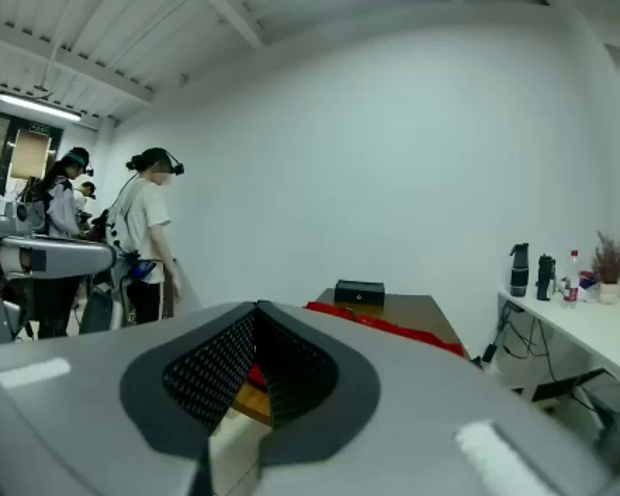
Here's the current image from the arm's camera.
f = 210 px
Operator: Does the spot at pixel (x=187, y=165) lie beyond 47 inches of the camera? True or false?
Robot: true
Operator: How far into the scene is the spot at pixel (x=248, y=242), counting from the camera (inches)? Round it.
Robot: 58 inches
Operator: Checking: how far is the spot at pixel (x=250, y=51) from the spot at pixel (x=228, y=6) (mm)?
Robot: 513 millimetres
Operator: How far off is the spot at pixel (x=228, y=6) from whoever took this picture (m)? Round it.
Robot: 0.82 metres
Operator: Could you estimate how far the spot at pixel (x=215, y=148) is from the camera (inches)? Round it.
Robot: 60 inches
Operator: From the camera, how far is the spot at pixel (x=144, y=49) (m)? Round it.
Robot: 1.11 metres
